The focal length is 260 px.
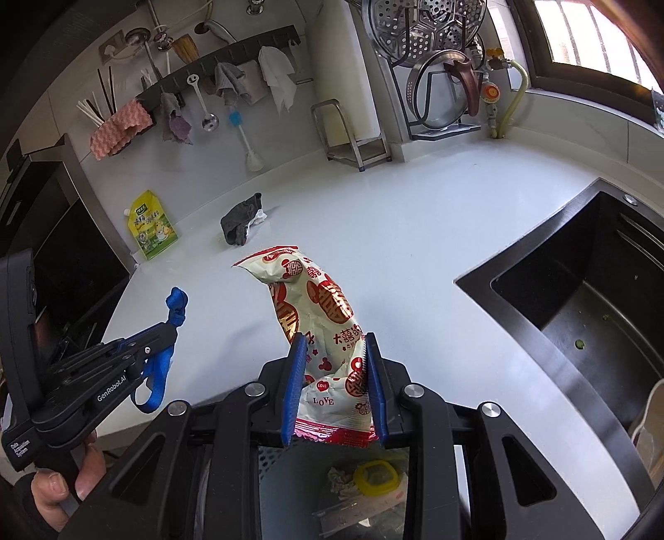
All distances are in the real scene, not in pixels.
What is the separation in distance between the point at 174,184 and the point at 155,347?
0.609 m

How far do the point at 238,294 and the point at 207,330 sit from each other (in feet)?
0.200

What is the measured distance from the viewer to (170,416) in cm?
5.7

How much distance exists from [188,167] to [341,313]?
26.75 inches

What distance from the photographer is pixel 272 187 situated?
0.640 m

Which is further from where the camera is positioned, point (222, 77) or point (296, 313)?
point (222, 77)

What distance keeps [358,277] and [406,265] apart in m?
0.050

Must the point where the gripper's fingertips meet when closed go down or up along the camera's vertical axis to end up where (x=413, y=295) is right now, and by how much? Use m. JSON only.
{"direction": "up", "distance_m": 0.026}

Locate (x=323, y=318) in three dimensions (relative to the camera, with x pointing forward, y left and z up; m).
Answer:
(0.125, 0.005, -0.017)

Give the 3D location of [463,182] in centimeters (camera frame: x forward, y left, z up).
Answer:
(34.6, -20.8, 16.1)

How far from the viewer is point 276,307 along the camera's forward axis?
140mm

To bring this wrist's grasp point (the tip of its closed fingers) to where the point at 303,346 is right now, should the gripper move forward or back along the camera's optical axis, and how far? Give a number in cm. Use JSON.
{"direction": "back", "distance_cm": 2.3}

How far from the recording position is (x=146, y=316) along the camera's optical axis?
357mm

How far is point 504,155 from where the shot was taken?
393 millimetres

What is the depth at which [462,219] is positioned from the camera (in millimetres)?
275

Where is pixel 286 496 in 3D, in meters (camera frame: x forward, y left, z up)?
(0.290, 0.073, -0.332)

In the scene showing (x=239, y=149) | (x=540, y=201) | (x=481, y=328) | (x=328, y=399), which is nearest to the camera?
(x=328, y=399)

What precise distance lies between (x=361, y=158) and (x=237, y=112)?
1.171 feet

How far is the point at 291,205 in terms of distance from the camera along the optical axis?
47.7cm

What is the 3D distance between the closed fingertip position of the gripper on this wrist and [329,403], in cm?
3.3

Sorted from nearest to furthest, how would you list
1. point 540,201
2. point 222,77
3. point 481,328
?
1. point 481,328
2. point 540,201
3. point 222,77

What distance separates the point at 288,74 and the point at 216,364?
2.106ft

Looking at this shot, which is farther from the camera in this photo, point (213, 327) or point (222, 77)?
point (222, 77)

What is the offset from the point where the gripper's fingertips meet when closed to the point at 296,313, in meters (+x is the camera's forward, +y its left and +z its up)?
(0.007, 0.021, 0.020)

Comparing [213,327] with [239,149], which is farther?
[239,149]

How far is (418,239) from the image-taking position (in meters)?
0.273

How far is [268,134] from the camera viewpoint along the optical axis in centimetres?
58.9
